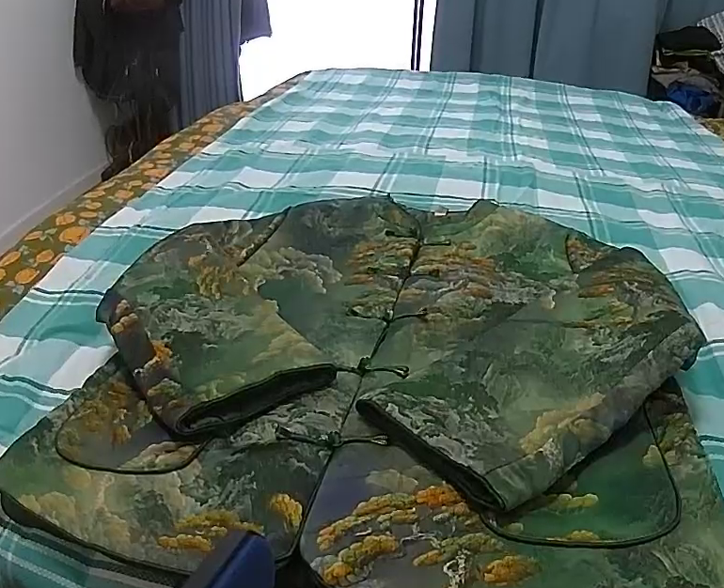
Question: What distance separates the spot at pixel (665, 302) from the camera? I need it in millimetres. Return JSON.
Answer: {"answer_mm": 465}

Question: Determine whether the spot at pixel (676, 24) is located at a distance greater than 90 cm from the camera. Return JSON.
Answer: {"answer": true}

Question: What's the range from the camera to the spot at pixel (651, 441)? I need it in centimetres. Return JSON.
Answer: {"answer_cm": 38.3}

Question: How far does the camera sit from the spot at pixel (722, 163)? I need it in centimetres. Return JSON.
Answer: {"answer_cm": 117.4}

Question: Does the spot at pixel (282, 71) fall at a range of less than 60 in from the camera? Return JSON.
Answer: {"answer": false}

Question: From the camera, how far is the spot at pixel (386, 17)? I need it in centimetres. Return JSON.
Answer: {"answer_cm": 294.5}

